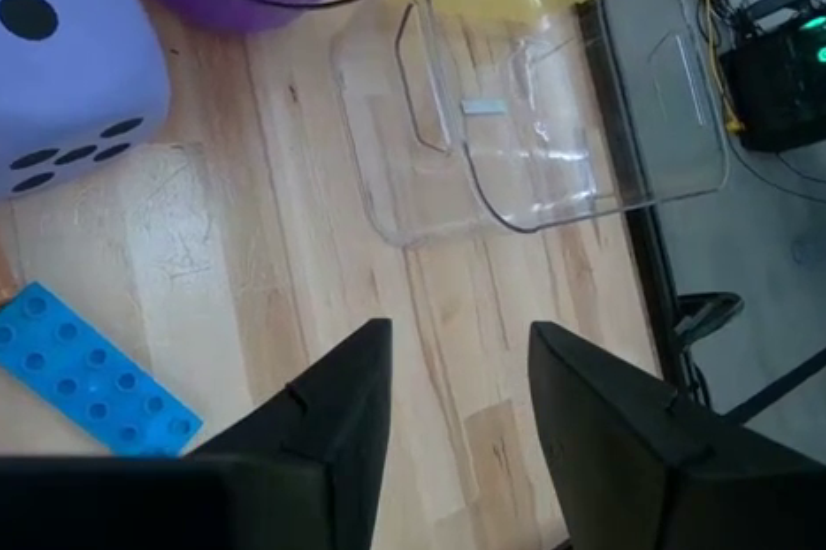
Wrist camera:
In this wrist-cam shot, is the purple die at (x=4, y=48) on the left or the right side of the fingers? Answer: Left.
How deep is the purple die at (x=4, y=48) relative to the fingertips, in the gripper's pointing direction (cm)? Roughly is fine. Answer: 10 cm.
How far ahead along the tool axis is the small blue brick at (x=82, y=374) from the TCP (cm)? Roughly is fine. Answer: 11 cm.
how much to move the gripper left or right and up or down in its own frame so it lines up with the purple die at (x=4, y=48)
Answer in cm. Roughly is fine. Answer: Left by 14 cm and up by 5 cm.
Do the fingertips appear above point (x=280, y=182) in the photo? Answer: No.
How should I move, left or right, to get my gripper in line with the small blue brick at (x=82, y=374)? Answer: Left.
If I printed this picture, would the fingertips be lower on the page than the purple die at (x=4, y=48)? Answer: Yes.
